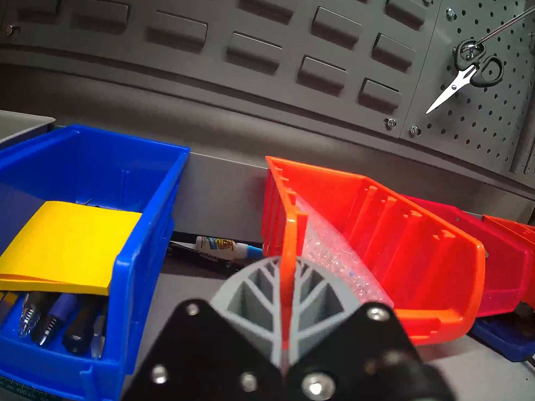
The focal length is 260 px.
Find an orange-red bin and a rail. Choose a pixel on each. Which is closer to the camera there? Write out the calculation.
Orange-red bin: pixel (409, 254), depth ≈ 16.8 cm
Rail: pixel (225, 187), depth ≈ 25.1 cm
Depths: 16.8 < 25.1
Answer: orange-red bin
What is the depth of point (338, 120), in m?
0.294
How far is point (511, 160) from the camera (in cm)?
37.7
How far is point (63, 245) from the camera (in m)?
0.134
